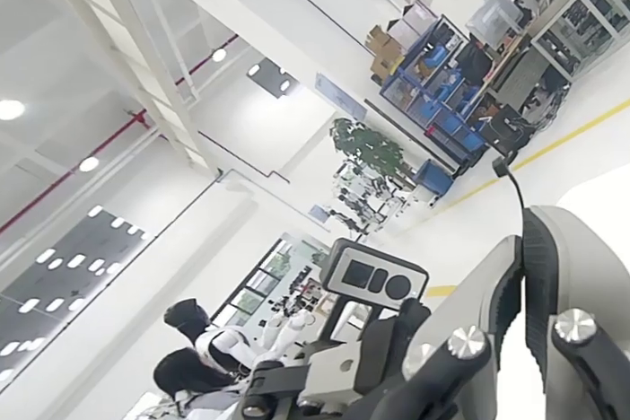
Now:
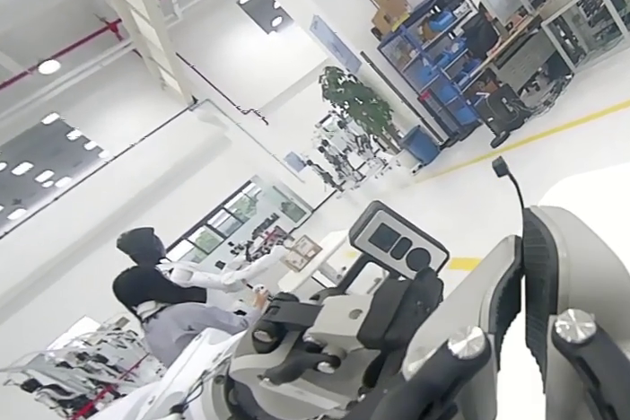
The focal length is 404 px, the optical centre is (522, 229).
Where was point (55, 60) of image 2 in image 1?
[93, 157]
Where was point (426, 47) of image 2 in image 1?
[425, 83]
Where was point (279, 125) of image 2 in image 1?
[300, 181]
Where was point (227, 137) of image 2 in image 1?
[254, 201]
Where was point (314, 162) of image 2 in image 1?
[337, 211]
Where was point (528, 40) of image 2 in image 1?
[521, 59]
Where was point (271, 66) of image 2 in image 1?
[285, 128]
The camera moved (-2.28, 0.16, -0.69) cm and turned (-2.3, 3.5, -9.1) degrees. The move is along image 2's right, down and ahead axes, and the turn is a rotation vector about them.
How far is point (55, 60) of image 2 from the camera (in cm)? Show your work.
Same point in image 1: (93, 157)
Lens distortion: small
Without the rotation = (93, 157) rotated by (2.3, -3.5, 9.1) degrees = (51, 60)
Shift in x = 51 - 55 = -4 px, too small to triangulate
Depth by eye ~ 513.2 cm
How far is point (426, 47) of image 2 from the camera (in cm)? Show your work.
Same point in image 1: (425, 83)
Lens distortion: small
Without the rotation = (425, 83) rotated by (2.3, -3.5, 9.1) degrees = (423, 46)
Shift in x = 423 - 426 = -3 px, too small to triangulate
Depth by eye ~ 425.7 cm
